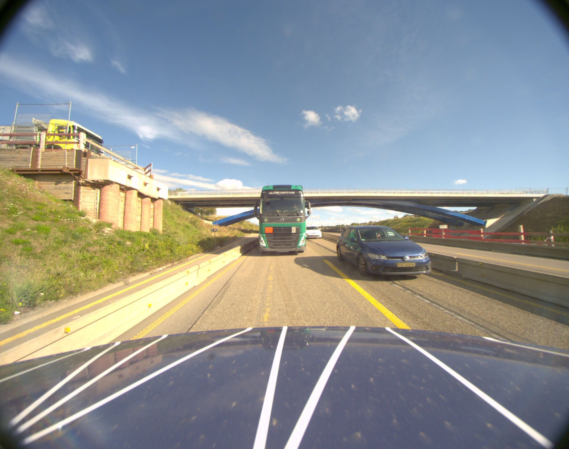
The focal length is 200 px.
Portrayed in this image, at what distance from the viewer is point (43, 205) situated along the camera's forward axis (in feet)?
33.3

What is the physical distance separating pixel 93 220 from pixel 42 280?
9.33 metres

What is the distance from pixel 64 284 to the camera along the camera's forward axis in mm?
4789

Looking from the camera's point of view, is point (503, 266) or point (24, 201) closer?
point (503, 266)

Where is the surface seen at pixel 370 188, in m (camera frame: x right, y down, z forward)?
(17.02, -7.63, 40.05)

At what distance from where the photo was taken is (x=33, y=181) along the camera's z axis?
11493mm

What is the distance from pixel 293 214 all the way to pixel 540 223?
5034cm

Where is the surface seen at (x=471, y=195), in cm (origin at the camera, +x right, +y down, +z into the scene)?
(3787, -640, 4063)

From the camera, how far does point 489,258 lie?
903cm

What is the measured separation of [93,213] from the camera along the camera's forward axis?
11805 millimetres

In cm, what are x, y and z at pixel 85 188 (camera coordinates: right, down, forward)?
(-1174, -224, 1170)

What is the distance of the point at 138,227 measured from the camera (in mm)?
14728

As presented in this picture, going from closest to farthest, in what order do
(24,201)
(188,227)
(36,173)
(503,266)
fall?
(503,266) < (24,201) < (36,173) < (188,227)

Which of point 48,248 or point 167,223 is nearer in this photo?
point 48,248

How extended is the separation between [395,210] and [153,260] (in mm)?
53388

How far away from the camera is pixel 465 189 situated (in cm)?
4085

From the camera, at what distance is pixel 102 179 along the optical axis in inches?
457

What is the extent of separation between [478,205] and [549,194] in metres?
10.5

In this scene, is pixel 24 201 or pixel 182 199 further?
pixel 182 199

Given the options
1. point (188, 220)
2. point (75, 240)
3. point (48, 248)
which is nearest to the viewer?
point (48, 248)

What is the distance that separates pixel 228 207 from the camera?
159 feet

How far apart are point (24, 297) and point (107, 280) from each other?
1791 mm

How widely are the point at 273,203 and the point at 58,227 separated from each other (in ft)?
33.5
